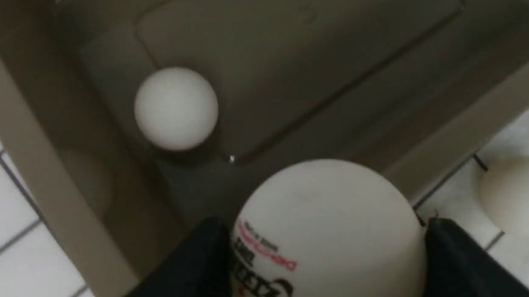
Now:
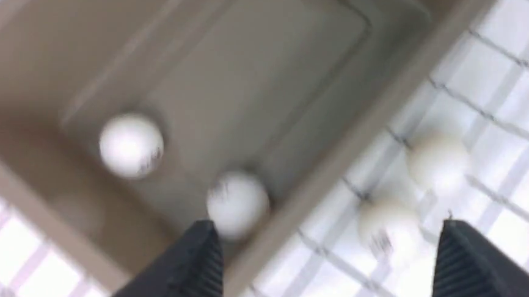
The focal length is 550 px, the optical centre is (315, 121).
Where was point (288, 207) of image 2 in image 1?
hidden
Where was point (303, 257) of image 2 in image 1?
hidden
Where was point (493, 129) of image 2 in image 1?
out of view
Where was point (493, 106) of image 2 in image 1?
out of view
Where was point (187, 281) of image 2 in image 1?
on the gripper
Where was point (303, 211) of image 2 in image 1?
hidden
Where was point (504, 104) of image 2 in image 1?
out of view
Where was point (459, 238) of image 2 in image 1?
on the gripper
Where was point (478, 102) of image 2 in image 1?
out of view
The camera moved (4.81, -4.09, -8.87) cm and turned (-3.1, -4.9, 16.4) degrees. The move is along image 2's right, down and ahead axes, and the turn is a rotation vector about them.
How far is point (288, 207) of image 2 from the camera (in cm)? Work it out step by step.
Match in image 1: hidden, so can't triangulate
Depth ≈ 28.5 cm
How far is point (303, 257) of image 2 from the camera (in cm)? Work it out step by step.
Match in image 1: hidden, so can't triangulate
Depth ≈ 36.4 cm
